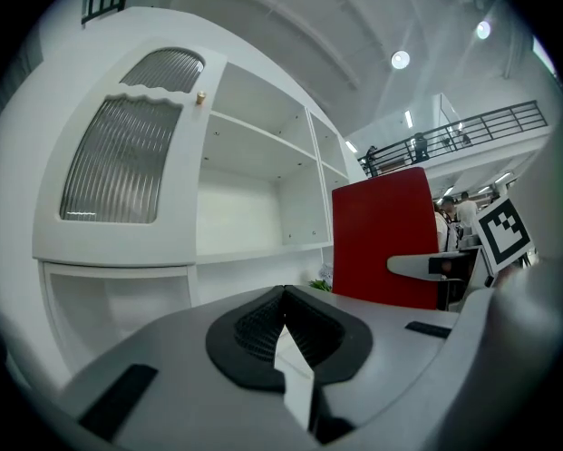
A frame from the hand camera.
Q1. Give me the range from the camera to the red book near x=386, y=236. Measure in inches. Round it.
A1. around 7 inches

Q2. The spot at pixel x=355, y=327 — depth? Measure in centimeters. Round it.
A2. around 5 centimeters

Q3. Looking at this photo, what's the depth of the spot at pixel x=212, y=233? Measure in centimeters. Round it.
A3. around 44 centimeters

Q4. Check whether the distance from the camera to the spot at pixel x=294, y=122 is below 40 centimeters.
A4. nope

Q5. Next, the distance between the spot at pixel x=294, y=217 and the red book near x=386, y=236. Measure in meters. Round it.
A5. around 0.42 meters

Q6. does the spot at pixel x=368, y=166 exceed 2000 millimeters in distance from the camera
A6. yep

